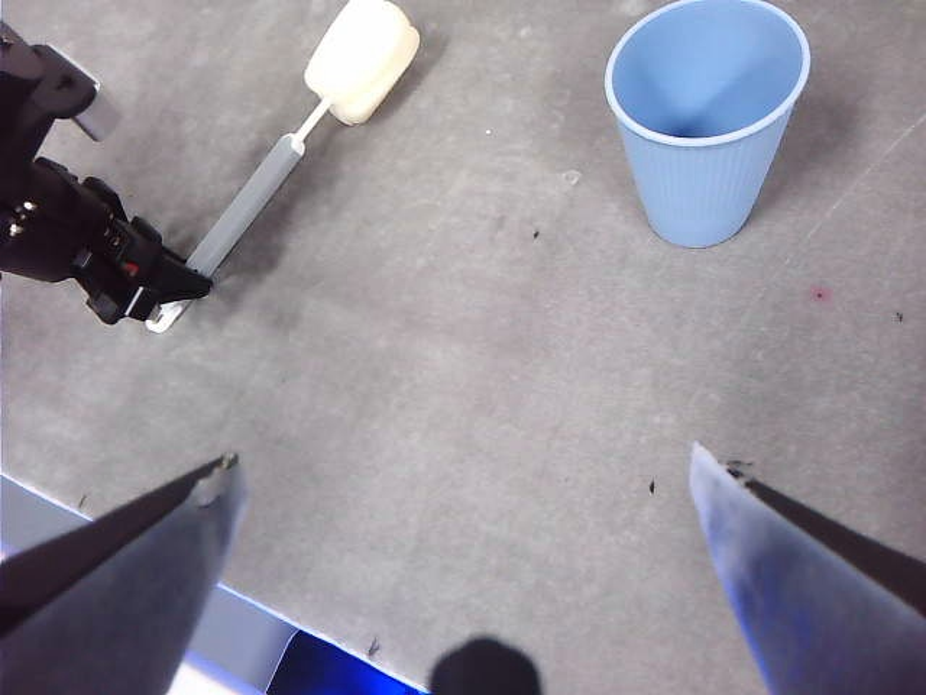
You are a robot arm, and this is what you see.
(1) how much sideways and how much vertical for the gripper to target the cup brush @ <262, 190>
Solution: 14.6 cm left, 0.8 cm up
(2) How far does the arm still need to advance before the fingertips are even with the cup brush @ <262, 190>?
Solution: 34.8 cm
